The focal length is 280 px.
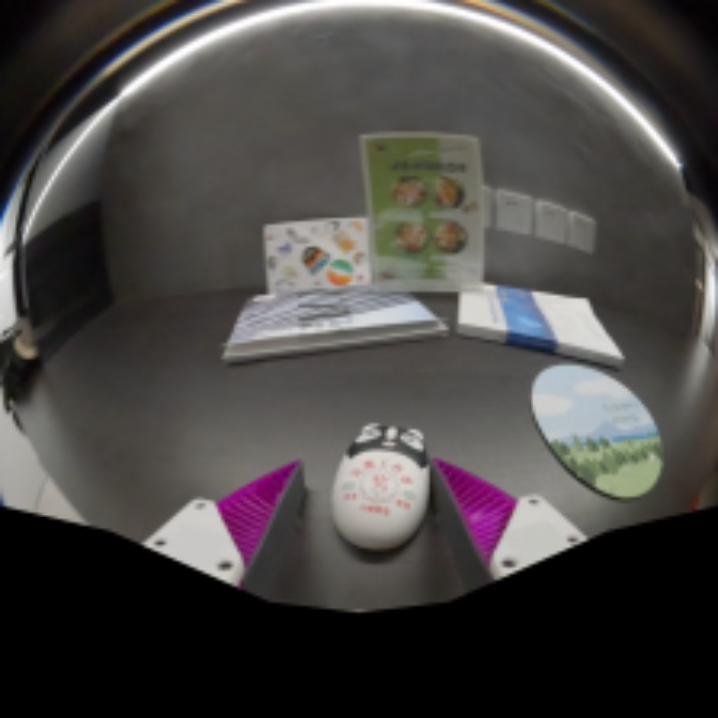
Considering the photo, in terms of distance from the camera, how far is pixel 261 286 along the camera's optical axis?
0.614 meters

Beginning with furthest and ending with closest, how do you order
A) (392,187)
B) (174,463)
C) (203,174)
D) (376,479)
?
(203,174) → (392,187) → (174,463) → (376,479)

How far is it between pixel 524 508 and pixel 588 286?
28.45 inches

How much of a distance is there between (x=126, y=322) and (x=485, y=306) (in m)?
0.801

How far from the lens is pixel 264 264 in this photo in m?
0.593

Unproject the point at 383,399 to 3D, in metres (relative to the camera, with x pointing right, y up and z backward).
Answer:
(0.023, -0.040, -0.274)

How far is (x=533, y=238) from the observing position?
49.4cm

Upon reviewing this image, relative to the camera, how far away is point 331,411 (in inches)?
10.21

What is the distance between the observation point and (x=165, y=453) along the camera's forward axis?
0.202 m

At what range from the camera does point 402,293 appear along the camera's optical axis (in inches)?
20.08

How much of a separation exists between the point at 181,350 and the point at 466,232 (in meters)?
0.527

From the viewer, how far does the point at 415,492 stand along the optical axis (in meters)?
0.133

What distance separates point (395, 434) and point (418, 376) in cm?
15.4

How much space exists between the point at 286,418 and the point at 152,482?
146 mm

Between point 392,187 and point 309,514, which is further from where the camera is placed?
point 392,187

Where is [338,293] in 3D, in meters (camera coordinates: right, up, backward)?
(-0.040, 0.122, -0.518)

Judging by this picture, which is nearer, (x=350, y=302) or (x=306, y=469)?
(x=306, y=469)

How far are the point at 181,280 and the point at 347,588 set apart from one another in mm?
772

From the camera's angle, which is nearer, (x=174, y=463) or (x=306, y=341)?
(x=174, y=463)

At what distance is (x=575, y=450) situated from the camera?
188 millimetres

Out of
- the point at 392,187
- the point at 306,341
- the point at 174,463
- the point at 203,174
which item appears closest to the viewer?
the point at 174,463

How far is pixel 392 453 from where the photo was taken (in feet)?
0.477

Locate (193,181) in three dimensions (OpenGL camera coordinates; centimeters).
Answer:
(-40.6, 43.4, -48.7)
